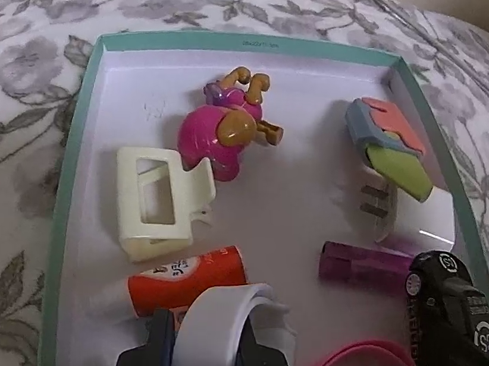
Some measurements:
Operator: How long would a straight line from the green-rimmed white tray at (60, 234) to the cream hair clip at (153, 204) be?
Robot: The straight-line distance between the green-rimmed white tray at (60, 234) and the cream hair clip at (153, 204) is 47 mm.
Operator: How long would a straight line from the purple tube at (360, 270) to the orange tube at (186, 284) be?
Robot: The straight-line distance between the purple tube at (360, 270) and the orange tube at (186, 284) is 90 mm.
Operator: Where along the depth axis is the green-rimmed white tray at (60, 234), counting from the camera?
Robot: As far as I can tell, the green-rimmed white tray at (60, 234) is 166 mm from the camera.
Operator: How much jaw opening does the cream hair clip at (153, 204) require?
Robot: The cream hair clip at (153, 204) measures 43 mm across.
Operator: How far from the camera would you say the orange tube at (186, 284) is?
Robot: As far as I can tell, the orange tube at (186, 284) is 155 mm from the camera.
